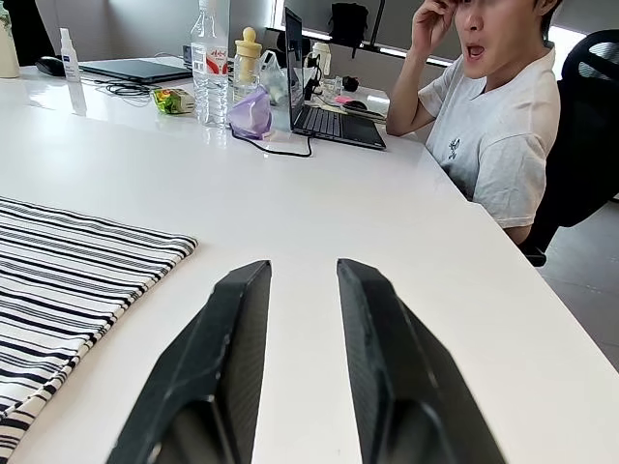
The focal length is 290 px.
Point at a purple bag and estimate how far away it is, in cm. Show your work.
Location: (250, 118)
Endpoints: (234, 133), (269, 105)
Apparent span = sqrt((269 - 234)^2 + (133 - 105)^2) = 45 px
Physical span: about 9.5 cm
Depth = focal length * physical span / apparent span = 290 * 9.5 / 45 = 61.2 cm
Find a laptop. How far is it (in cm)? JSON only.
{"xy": [319, 123], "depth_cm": 78.2}
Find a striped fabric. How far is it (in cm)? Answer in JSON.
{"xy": [73, 270], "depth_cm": 24.5}
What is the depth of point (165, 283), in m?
0.256
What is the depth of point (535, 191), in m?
0.569
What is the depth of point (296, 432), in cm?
18.3
